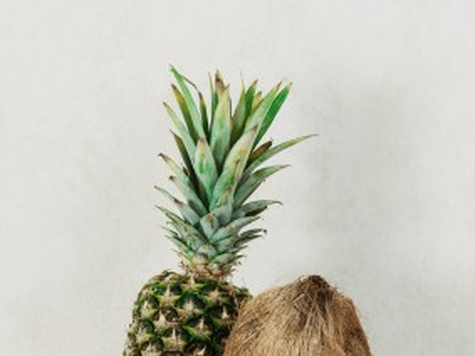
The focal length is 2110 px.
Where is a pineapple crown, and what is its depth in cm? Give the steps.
Position in the image: (220, 170)
Edges: (205, 271), (220, 74)
Span in pixels = sqrt((220 - 205)^2 + (271 - 74)^2) = 198 px
Real span: about 16.3 cm
Distance from the camera = focal length * real span / span in pixels = 2110 * 16.3 / 198 = 173.7 cm
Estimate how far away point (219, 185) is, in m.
1.737
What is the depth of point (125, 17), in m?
1.962
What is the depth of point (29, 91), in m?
1.979
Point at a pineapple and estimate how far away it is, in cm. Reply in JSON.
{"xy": [202, 249], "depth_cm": 175.2}
